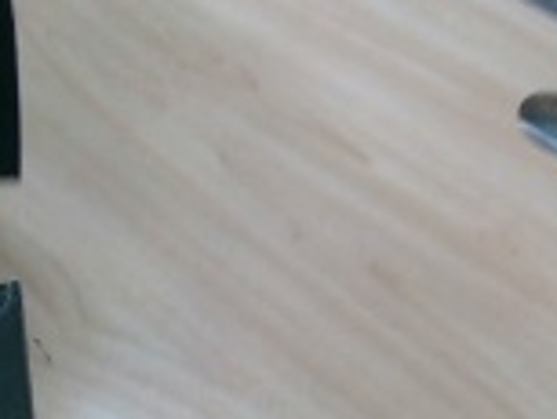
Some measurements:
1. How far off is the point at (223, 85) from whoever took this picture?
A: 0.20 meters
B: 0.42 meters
B
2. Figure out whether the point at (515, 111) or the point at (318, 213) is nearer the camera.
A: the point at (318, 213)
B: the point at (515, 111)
A
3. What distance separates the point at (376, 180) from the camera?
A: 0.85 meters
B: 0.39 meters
B
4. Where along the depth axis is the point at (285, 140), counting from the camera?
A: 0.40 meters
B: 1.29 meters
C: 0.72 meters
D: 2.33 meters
A
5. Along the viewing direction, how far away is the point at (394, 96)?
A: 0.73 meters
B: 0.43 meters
B
